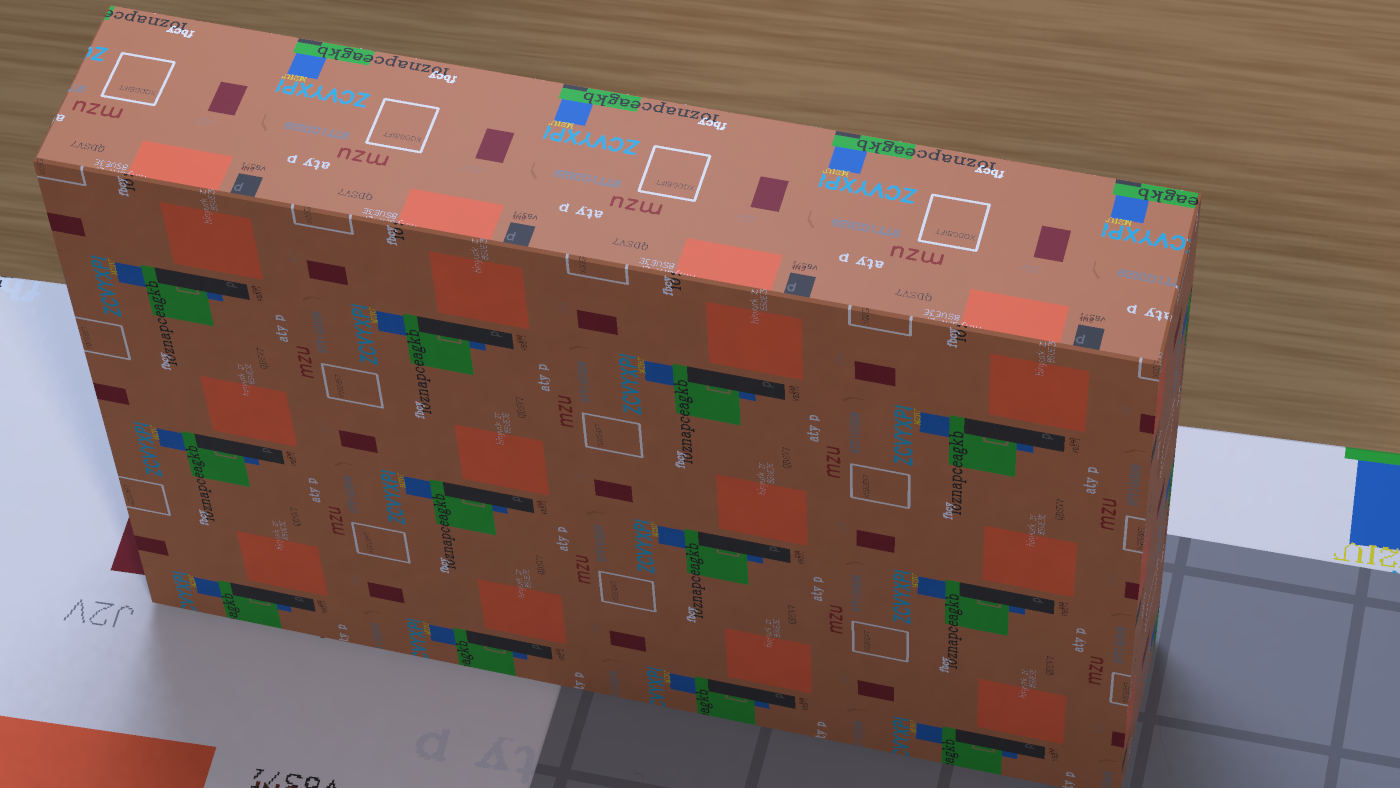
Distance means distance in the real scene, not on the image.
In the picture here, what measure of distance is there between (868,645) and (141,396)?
208 millimetres

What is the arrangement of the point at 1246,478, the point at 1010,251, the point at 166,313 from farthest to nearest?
the point at 1246,478 → the point at 166,313 → the point at 1010,251

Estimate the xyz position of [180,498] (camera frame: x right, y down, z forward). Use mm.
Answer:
(-145, 29, 1051)

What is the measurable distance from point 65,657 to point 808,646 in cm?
22.3

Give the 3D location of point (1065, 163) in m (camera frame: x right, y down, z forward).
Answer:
(0.204, -0.129, 2.097)

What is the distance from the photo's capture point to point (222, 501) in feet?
3.432

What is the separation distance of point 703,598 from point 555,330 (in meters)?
0.112

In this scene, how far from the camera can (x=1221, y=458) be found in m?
1.118

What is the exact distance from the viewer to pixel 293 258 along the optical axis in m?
0.948

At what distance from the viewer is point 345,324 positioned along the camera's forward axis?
0.965 meters

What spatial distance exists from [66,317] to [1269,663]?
0.385 metres

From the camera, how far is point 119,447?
1.038 meters

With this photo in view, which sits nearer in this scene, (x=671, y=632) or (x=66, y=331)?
(x=671, y=632)

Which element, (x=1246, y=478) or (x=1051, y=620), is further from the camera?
(x=1246, y=478)

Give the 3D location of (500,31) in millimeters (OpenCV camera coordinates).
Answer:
(-115, -210, 2175)

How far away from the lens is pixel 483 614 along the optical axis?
1057 millimetres

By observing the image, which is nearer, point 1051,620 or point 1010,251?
point 1010,251

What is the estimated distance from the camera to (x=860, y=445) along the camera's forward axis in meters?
0.947

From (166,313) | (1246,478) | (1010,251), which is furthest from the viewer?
(1246,478)

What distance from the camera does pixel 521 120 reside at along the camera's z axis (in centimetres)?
94.6

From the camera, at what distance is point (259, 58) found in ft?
3.157

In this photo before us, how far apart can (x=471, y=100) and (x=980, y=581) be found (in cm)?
18.2

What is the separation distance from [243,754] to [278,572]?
2.07 inches
